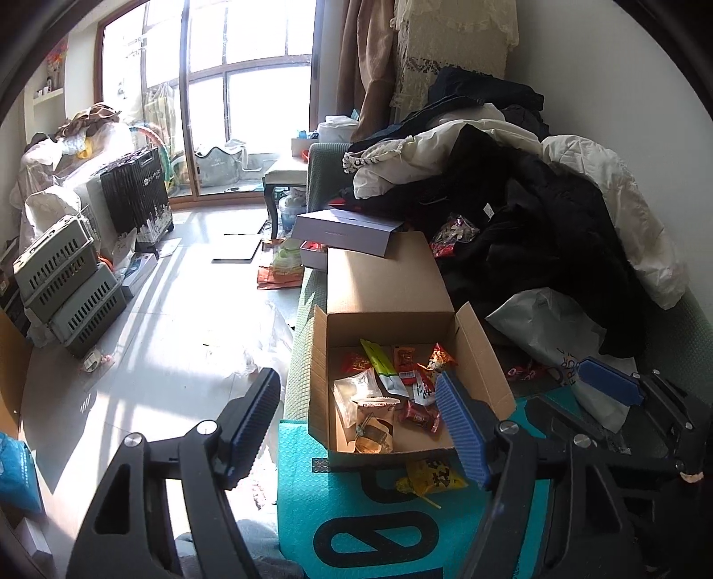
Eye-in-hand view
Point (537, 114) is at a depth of 62.6 centimeters.
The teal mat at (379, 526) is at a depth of 27.8 centimeters.
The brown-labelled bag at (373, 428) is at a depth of 35.5 centimeters.
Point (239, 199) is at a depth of 186.3 centimeters.
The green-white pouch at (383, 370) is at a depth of 43.8 centimeters.
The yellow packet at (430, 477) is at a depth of 30.7 centimeters.
